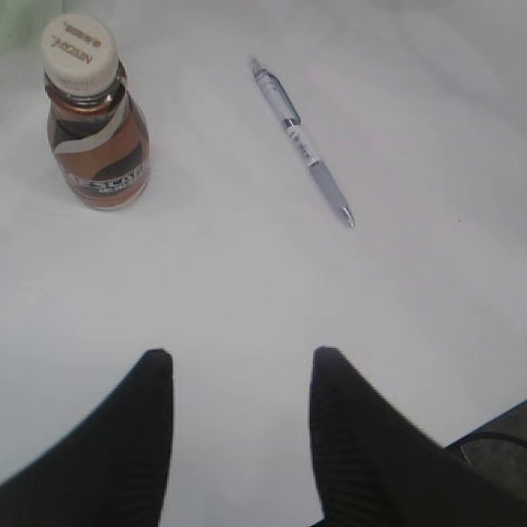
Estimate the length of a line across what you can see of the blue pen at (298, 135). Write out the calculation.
Real size ≈ 15.3 cm
Endpoints: (253, 58), (352, 226)
Size in the image = √((352 − 253)² + (226 − 58)²) = 195 px
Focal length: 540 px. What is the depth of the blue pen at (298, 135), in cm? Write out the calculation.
Distance from the camera = focal length × real size ÷ size in the image = 540 × 15.3 ÷ 195 = 42.4 cm
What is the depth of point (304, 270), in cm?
39.7
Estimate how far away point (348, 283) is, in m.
0.400
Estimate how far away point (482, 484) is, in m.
0.070
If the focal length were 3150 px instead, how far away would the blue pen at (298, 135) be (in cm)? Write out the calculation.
Distance from the camera = focal length × real size ÷ size in the image = 3150 × 15.3 ÷ 195 = 247.2 cm
